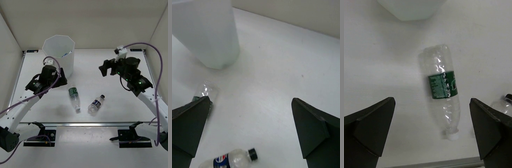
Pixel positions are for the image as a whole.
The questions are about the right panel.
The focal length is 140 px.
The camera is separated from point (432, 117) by 14.0 inches.
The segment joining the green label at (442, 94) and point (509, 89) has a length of 9.8 inches.
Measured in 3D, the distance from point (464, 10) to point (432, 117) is 11.5 inches.
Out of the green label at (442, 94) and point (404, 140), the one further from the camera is point (404, 140).
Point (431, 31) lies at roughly 13.4 inches from the camera.
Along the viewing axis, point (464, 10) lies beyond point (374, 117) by 9.9 inches.
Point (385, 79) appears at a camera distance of 12.7 inches.
